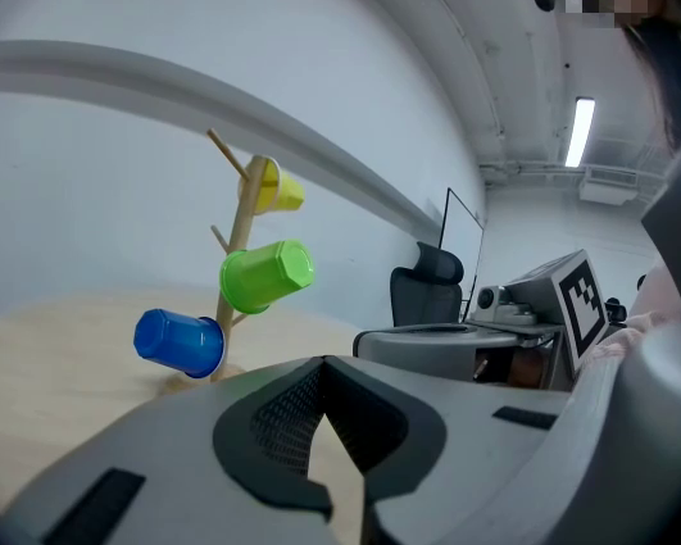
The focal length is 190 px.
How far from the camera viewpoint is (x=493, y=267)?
3.02m

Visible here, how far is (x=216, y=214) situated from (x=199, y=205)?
73 mm

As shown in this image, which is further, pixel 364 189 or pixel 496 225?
pixel 496 225

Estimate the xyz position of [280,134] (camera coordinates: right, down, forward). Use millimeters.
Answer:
(-260, -615, 711)

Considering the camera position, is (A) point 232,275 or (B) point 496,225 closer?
(A) point 232,275

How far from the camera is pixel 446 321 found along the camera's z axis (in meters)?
0.92

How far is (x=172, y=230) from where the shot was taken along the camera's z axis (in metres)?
0.55

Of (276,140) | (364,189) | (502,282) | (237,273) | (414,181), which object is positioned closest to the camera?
(237,273)

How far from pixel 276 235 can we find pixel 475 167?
3331 mm

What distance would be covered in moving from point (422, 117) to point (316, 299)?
1633 mm

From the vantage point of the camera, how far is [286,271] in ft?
0.50

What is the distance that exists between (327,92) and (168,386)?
1105mm

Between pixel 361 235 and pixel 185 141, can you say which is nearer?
pixel 185 141

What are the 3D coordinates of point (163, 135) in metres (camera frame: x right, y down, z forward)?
(-0.625, -0.484, 0.426)

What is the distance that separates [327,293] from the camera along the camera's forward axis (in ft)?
3.71

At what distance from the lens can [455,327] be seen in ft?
0.51

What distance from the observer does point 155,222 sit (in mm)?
498

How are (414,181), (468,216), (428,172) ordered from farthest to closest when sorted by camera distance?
(468,216)
(428,172)
(414,181)

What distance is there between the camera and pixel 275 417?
0.216 feet

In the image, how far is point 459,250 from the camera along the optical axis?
1.68 m

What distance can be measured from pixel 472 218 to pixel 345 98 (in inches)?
69.23

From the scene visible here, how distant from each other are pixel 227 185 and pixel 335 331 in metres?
0.68

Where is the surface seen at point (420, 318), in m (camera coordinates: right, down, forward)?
(0.356, 0.209, 0.839)
